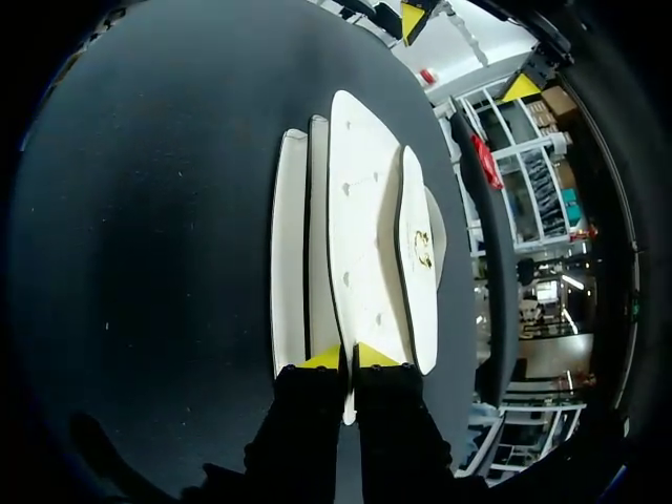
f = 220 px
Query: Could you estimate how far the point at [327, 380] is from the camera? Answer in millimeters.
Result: The camera is 72mm from the point at [327, 380].
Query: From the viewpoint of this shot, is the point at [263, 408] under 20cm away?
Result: Yes
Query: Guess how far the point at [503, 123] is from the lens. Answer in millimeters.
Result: 2085mm.
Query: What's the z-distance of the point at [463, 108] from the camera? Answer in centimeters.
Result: Maybe 256.5cm.
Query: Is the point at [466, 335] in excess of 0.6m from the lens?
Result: No
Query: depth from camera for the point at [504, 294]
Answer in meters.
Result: 0.773m, roughly.
